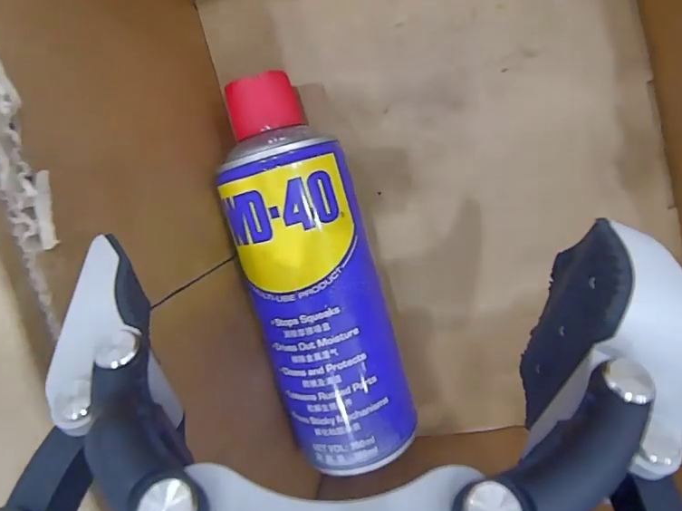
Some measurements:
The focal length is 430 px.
width of the can in scene (centimeters): 6
longest side of the can (centimeters): 19
measured depth of the can (centimeters): 19
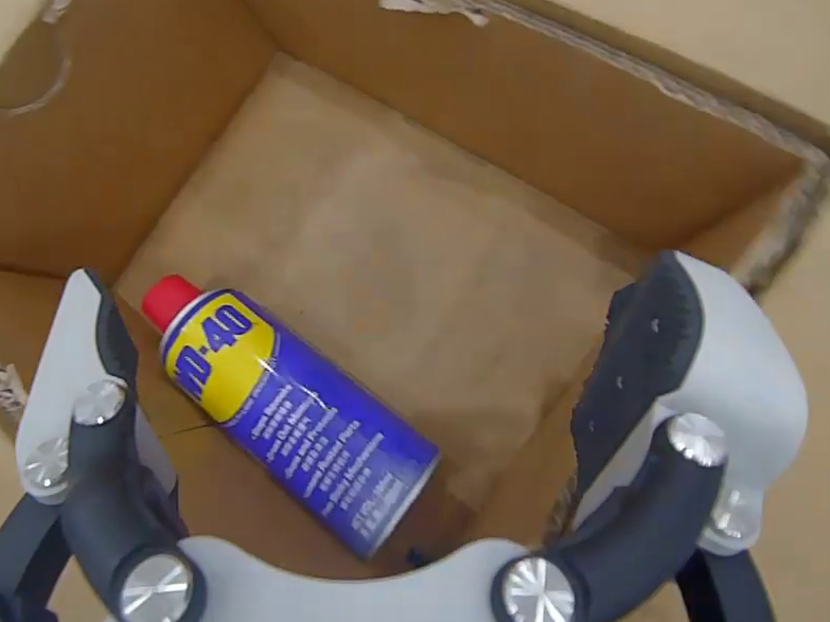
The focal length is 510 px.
measured depth of the can (centimeters): 25
